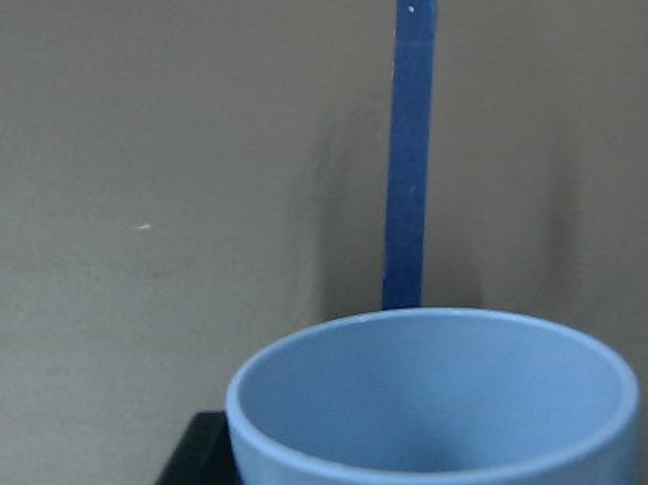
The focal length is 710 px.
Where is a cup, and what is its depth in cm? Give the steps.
Position in the image: (414, 418)
Edges: (229, 420), (636, 420)
Apparent span = 636 - 229 = 407 px
Real span ≈ 9.2 cm
Distance from the camera = focal length × real span / apparent span = 710 × 9.2 / 407 = 16.0 cm
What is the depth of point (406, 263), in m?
0.182
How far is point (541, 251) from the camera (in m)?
0.183
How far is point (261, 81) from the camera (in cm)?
18.0
